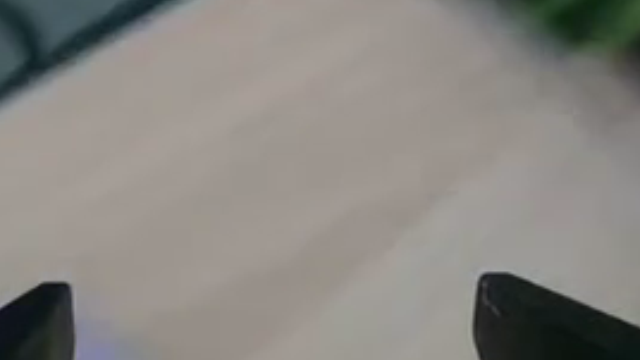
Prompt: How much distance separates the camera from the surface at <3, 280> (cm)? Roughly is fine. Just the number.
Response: 22

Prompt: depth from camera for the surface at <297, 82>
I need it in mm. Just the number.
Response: 280

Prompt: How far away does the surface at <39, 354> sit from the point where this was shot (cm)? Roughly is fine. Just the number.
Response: 9

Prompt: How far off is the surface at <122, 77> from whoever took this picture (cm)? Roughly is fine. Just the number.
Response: 27

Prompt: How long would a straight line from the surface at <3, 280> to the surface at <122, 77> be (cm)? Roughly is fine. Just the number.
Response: 8

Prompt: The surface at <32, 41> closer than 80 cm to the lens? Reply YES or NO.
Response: NO

